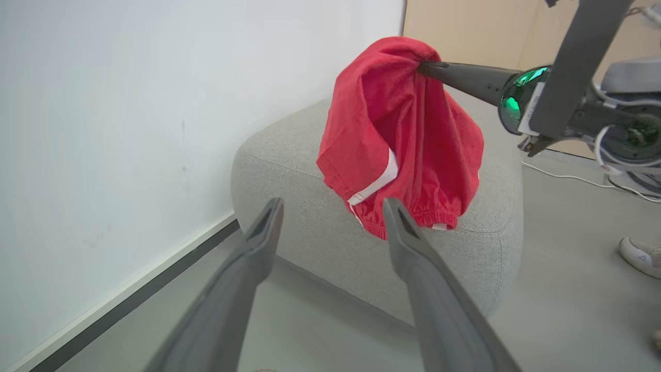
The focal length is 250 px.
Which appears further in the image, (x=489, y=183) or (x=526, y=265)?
(x=526, y=265)

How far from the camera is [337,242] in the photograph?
1.414 feet

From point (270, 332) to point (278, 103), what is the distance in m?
0.606

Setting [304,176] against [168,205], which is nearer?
[304,176]

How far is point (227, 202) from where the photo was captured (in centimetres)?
70.1

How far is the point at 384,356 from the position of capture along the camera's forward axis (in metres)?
0.490

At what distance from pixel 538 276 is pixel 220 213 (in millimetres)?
867

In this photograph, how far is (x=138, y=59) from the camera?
41.8 cm

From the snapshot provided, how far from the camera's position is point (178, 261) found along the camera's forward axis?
61.6cm

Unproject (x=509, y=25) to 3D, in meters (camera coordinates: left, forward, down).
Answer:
(-0.680, 0.920, -0.656)

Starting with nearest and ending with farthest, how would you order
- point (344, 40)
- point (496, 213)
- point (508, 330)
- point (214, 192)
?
point (496, 213) < point (508, 330) < point (214, 192) < point (344, 40)

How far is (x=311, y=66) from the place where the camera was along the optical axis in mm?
814

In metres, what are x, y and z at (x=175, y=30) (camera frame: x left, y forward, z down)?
(0.291, 0.450, -0.311)

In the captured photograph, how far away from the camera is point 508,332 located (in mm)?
524

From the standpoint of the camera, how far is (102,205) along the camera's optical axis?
0.442m

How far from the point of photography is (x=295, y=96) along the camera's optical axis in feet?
2.607

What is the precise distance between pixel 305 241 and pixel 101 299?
444mm

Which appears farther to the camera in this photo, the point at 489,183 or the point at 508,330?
the point at 508,330

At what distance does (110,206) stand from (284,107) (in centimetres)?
50.8

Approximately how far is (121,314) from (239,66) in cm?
62.1

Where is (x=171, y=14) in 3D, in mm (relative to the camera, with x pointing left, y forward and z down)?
(291, 436, -331)

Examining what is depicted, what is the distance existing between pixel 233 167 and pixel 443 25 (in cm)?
106.5

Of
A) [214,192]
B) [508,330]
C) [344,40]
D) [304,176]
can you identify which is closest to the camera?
[304,176]
